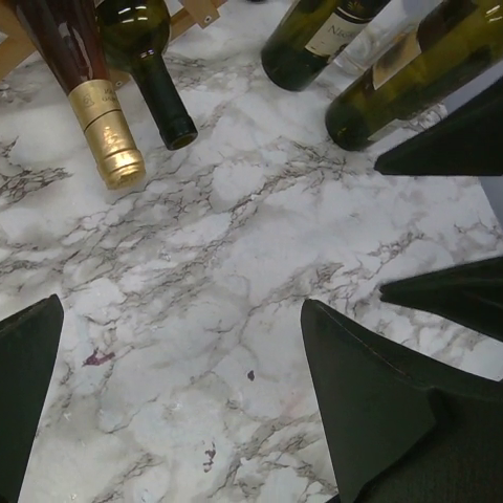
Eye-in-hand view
In image coordinates where x increases rightward, what sign, positive or negative, does the horizontal displacement from the wine bottle at 464,36 to the dark bottle at 318,28 have?
1) positive 2) negative
Answer: 2
From the camera's view, which side of the dark bottle at 318,28 should you push, right or left, to slide it toward the wine bottle at 464,36?
1) left 2) right
Answer: 1
Reading the camera's view from left to right, is the gripper reached after the gold foil cap at 94,102?
1) no 2) yes
Answer: 2
Pulled directly away from the camera, would the gold foil cap at 94,102 lead the way ahead of the dark bottle at 318,28?
1) yes 2) no
Answer: 2
In standard image coordinates, is the x value of the gold foil cap at 94,102 greater than half the image width?
1) yes 2) no
Answer: 2
